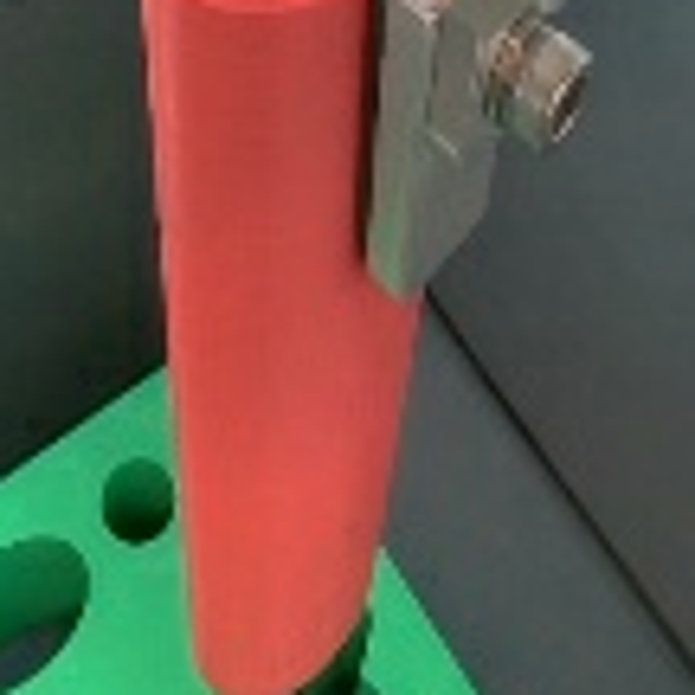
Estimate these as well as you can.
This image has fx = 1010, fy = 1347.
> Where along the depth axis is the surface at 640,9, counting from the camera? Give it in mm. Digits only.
418
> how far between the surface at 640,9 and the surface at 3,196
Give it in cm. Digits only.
26.0
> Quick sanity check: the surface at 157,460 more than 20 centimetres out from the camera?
Yes
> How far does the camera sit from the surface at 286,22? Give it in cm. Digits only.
11.8
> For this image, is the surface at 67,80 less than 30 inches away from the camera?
Yes
